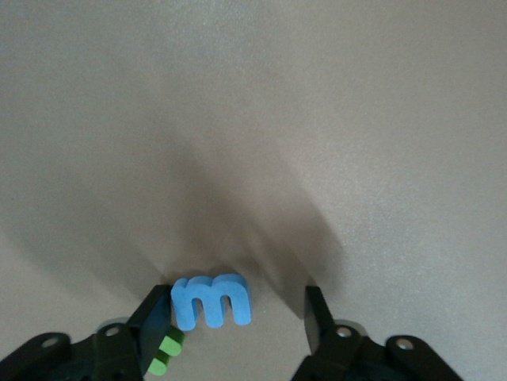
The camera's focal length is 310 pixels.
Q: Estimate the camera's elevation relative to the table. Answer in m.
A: 0.137
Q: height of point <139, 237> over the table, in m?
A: 0.000
